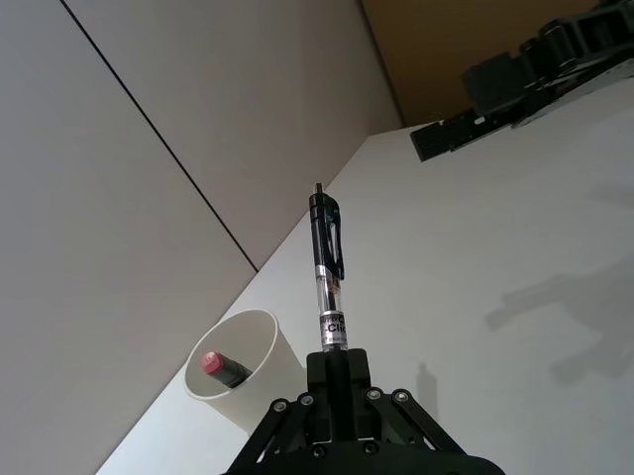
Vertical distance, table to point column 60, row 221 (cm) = 22
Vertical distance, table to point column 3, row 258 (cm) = 22
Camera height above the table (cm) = 31
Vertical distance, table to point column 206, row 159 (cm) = 18
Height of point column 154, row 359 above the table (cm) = 3
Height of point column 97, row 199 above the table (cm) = 22
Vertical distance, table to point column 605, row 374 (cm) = 0
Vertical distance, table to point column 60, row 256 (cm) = 19
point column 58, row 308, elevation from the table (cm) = 15
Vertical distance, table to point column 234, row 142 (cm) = 18
